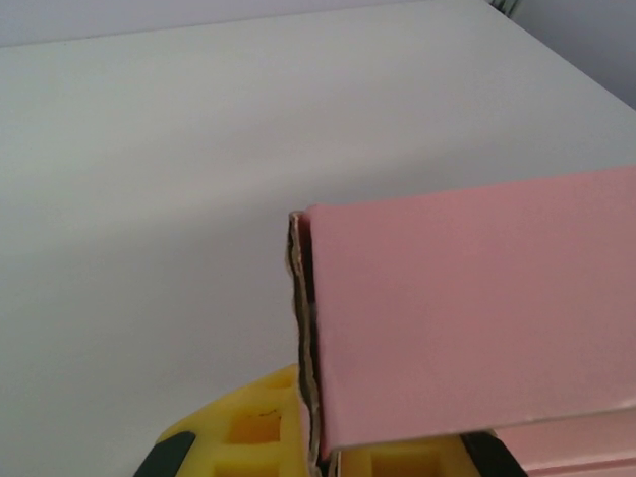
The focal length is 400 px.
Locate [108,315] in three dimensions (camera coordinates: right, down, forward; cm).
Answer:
(-12.9, 4.8, 24.3)

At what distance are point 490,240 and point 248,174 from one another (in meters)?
0.28

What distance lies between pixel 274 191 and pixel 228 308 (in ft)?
0.36

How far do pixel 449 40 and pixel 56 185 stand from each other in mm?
512

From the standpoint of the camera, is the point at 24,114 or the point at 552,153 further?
the point at 552,153

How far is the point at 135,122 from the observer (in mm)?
346

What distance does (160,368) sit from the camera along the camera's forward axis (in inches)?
9.09

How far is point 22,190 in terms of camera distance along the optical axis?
28.5cm

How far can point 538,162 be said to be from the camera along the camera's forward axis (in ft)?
1.38

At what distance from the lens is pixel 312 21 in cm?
51.2

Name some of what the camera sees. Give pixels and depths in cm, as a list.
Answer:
- flat pink panel [469,332]: 6.5 cm

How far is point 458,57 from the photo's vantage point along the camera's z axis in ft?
1.72

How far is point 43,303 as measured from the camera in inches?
9.46

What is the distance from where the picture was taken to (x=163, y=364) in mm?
232

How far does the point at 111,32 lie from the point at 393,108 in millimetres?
316

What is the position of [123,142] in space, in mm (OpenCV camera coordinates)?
(-162, -80, 329)

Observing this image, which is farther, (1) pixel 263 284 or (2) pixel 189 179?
(2) pixel 189 179

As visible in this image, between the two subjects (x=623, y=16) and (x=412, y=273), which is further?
(x=623, y=16)
